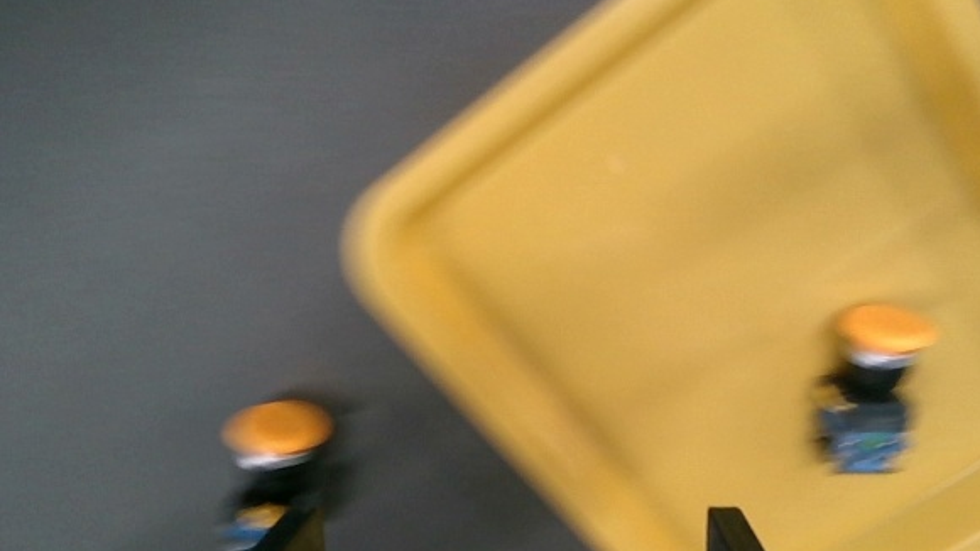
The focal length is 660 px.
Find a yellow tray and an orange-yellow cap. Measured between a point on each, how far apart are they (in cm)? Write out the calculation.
Yellow tray: pixel (789, 132), depth ≈ 29.0 cm
Orange-yellow cap: pixel (276, 428), depth ≈ 31.4 cm
Difference across the image ≈ 27.5 cm
Depth difference = 31.4 - 29.0 = 2.4 cm
Distance = √(difference across the image² + depth difference²) = √(27.5² + 2.4²) = 27.6 cm
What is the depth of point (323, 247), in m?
0.303
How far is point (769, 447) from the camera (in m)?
0.346
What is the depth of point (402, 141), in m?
0.287
